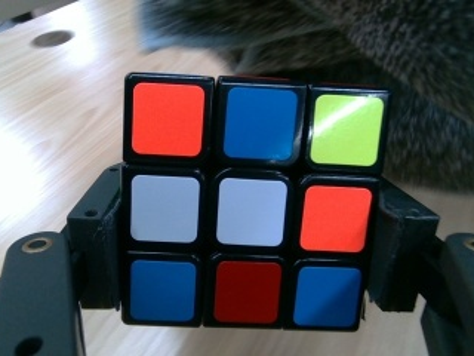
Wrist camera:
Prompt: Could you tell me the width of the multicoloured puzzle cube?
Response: The multicoloured puzzle cube: about 62 mm.

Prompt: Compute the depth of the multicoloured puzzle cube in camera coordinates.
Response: That's 78 mm.

